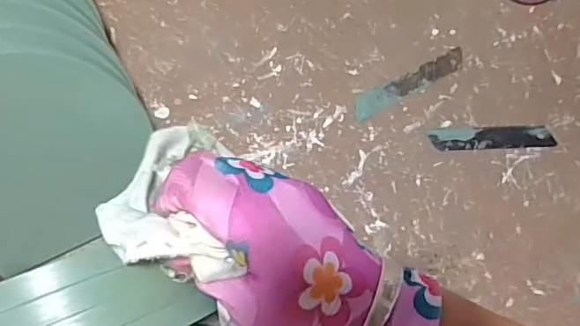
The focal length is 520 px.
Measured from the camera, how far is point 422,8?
0.413 metres

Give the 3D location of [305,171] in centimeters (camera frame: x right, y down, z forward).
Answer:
(1.1, 0.6, 38.1)

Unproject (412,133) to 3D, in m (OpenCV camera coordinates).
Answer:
(0.094, -0.022, 0.393)

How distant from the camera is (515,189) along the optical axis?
392 millimetres

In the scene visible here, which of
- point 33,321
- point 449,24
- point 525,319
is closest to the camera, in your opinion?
point 33,321

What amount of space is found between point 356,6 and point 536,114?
0.165 m

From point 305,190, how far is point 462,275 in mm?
187

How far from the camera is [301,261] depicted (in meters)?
0.222

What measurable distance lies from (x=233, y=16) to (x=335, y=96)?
10.1 cm

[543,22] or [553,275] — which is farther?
[543,22]

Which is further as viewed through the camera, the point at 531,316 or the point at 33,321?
the point at 531,316

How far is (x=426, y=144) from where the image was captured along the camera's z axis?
39.2cm

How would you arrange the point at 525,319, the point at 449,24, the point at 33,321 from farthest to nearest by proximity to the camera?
the point at 449,24 → the point at 525,319 → the point at 33,321

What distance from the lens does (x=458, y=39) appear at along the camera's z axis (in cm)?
41.1

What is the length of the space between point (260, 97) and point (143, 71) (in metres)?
0.089

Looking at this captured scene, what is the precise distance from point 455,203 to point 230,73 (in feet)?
0.639

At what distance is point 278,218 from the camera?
222 millimetres

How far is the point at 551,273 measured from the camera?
0.380m

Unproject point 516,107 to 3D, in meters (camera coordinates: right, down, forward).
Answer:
(0.177, -0.044, 0.404)

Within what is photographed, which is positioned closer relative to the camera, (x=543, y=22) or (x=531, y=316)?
(x=531, y=316)

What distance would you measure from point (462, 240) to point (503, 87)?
0.417 feet

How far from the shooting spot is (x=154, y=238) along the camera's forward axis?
0.706 ft

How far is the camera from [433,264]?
376 mm
